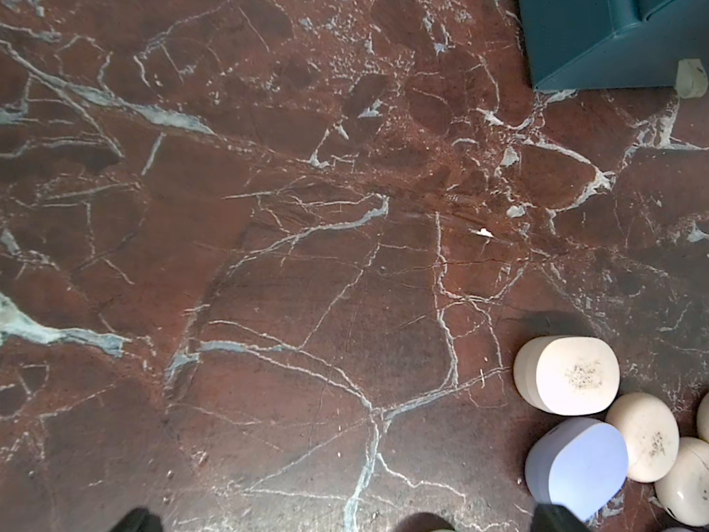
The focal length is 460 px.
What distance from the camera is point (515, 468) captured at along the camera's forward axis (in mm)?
273

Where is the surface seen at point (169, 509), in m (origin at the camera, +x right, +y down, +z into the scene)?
(-0.085, 0.104, 0.210)

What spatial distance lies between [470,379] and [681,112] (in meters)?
0.252

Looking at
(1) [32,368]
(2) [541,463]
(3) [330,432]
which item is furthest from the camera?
(2) [541,463]

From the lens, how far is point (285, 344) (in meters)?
0.233

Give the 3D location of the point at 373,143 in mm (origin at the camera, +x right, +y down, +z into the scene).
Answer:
(10, -64, 258)

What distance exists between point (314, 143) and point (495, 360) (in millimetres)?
157

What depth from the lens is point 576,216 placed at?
0.302 meters

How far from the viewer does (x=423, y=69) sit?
0.272m

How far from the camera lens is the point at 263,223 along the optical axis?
23.4 cm

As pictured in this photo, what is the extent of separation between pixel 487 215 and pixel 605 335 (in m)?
0.111

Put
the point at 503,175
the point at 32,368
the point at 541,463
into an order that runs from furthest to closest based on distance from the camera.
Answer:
the point at 503,175, the point at 541,463, the point at 32,368

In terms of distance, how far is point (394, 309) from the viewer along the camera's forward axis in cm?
25.4

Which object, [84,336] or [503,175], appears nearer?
[84,336]

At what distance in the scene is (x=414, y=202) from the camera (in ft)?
0.866

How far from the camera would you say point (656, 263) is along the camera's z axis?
1.059 feet

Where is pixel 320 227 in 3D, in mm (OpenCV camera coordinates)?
(-18, -19, 244)

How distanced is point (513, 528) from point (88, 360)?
0.244m

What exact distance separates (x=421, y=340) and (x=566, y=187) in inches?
5.45

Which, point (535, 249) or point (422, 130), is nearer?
point (422, 130)

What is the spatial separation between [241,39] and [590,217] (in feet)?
0.781

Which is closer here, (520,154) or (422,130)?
(422,130)

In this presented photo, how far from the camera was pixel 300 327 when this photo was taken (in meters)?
0.236
